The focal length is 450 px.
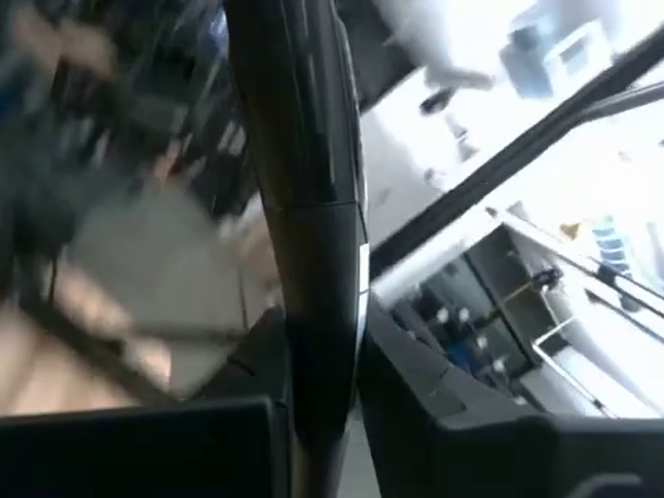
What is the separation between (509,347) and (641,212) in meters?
2.489

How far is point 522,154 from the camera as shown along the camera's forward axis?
68.8 centimetres

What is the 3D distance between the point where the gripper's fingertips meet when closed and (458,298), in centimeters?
543.9

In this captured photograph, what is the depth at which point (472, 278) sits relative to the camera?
5.345 metres

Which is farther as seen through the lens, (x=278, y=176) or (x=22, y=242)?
(x=22, y=242)

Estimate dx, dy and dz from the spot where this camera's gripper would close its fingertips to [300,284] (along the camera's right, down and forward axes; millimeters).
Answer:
(-7, -13, -26)

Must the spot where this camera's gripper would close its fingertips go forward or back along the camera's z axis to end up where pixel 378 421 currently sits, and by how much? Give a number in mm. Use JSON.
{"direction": "back", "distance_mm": 25}

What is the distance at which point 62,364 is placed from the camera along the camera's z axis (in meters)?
0.617

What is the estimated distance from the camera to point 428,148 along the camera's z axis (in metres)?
4.950

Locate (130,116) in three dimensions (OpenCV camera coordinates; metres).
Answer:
(-0.187, -0.122, 0.401)

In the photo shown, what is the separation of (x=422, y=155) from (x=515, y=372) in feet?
9.066

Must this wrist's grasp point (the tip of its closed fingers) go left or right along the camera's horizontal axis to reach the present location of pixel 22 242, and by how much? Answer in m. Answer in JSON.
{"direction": "left", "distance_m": 0.422}

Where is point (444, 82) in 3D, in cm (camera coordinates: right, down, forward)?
(111.5, -166.8, 458.9)

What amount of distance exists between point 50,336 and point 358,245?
0.701 meters

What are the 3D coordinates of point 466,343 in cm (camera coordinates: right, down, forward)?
(155.6, 110.6, 534.2)

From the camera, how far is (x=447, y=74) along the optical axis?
443.8cm

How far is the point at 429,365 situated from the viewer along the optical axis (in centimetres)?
7.5

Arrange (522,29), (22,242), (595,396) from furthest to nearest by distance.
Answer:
(595,396)
(522,29)
(22,242)

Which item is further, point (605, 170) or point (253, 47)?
point (605, 170)

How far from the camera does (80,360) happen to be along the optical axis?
65.5 cm

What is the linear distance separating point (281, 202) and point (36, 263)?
2.215 feet

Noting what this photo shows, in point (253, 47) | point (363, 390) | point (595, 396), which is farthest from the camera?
point (595, 396)

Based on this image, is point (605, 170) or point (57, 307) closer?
point (57, 307)

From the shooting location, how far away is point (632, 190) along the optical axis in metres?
3.335

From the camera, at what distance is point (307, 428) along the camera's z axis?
0.299 ft

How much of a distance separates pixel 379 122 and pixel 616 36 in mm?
2525

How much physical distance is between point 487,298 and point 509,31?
10.817 ft
